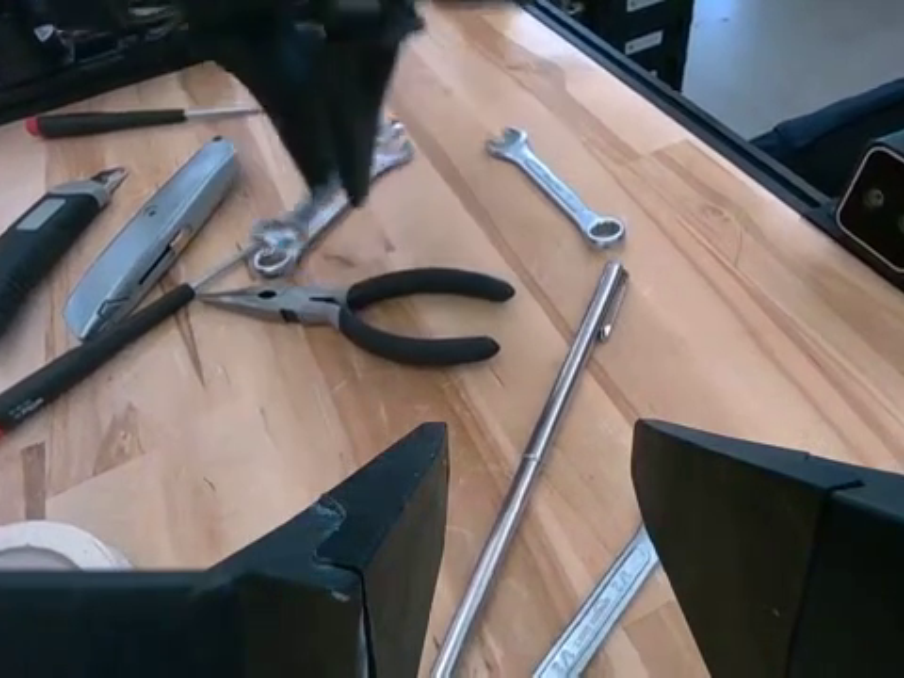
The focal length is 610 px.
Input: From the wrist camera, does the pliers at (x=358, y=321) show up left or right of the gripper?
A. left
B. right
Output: A
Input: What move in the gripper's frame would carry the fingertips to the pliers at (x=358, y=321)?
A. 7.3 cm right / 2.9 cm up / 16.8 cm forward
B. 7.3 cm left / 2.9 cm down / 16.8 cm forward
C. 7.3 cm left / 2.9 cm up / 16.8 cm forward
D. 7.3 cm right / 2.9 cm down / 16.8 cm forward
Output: B
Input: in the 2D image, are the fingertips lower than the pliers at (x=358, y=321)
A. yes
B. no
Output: A
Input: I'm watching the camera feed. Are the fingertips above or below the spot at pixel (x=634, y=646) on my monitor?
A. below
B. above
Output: B
